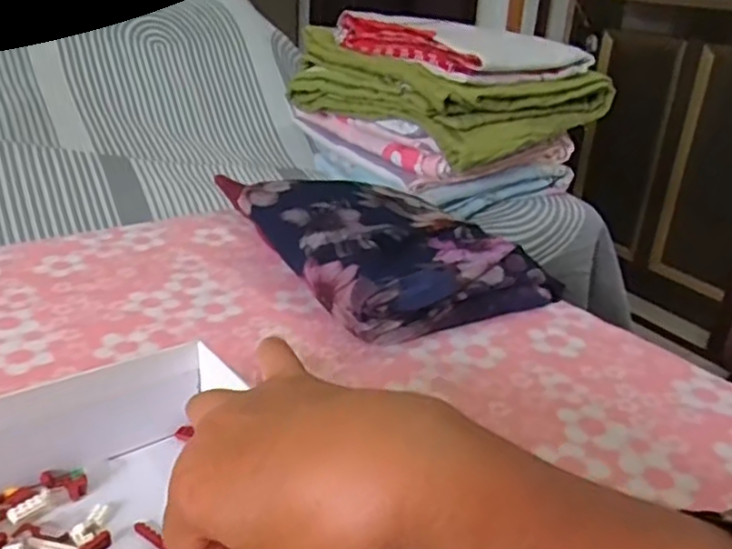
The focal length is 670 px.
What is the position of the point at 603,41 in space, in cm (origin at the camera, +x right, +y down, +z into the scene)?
(79.4, -77.9, 224.9)

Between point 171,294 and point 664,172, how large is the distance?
76.72 inches

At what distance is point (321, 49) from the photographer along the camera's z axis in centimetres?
129.8

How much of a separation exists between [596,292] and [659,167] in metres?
1.012

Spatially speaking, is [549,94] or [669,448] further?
[549,94]

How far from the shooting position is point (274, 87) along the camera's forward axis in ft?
4.959

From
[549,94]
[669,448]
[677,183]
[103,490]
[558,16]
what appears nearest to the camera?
[103,490]

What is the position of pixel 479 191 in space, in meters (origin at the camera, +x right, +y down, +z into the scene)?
(0.197, -0.145, 1.169)

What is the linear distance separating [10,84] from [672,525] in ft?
4.204

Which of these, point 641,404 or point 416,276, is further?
point 416,276

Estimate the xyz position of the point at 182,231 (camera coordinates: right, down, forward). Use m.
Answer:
(-0.192, -0.045, 0.701)

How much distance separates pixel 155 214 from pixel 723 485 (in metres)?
0.976

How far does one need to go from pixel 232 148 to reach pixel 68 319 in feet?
2.979

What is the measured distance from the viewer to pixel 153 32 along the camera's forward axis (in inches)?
57.33

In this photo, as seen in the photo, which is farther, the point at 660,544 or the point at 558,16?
the point at 558,16

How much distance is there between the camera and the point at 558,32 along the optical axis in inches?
91.48

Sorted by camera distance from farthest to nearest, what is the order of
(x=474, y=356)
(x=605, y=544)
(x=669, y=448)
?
(x=474, y=356)
(x=669, y=448)
(x=605, y=544)

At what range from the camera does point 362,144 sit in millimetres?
1245

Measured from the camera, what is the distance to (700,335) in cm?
209.2

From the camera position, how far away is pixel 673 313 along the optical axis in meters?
2.206

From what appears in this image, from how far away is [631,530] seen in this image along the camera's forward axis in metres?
0.243

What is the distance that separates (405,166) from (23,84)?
28.10 inches

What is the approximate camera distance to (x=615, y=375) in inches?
19.57
